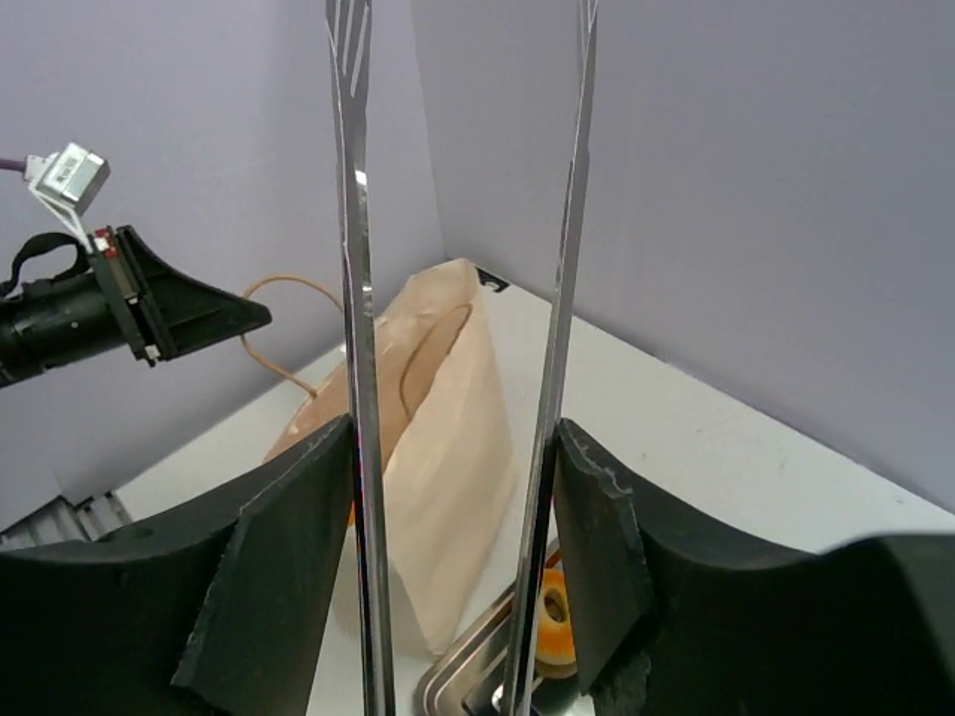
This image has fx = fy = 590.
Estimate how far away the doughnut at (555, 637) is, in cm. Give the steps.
Real span ≈ 10.7 cm
Opposite edges: (555, 569), (555, 677)
Span in the image = 677 - 569 = 108 px
Depth = focal length · real span / span in the image = 590 · 10.7 / 108 = 58.5 cm
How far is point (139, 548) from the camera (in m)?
0.068
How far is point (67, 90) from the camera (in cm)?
59.7
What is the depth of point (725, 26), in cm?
58.4
